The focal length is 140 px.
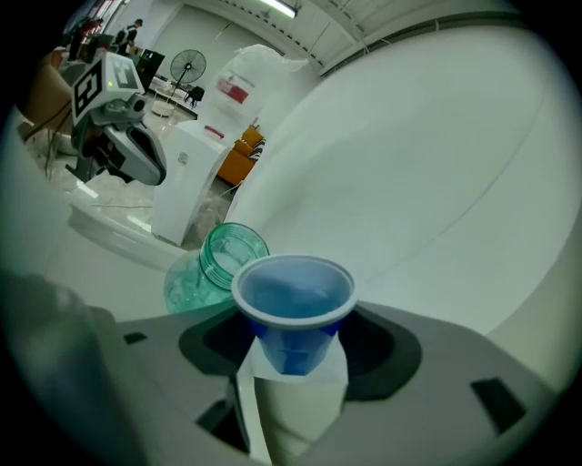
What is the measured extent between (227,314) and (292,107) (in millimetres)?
3901

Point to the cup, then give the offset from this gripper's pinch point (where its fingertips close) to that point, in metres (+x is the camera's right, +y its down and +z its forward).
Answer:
(293, 304), offset (0.006, 0.006, -0.004)

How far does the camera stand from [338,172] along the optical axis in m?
0.252

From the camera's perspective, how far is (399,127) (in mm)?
174

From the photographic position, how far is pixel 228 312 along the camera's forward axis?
65 mm

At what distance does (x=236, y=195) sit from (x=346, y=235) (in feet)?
5.138

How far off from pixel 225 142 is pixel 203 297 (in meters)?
0.755

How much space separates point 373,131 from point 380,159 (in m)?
0.104

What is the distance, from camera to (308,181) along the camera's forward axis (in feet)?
1.076

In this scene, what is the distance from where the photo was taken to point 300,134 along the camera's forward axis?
65.7cm

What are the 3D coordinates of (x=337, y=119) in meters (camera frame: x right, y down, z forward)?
(0.149, -0.384, 0.386)

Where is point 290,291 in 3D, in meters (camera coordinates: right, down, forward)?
(-0.003, 0.048, 0.103)

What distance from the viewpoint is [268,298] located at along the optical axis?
10.1 centimetres

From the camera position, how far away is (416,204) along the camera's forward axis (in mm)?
120

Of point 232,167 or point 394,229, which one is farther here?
point 232,167

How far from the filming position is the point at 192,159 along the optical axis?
1.805ft

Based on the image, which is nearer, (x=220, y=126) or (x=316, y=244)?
(x=316, y=244)

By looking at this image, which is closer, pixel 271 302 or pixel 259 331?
pixel 259 331
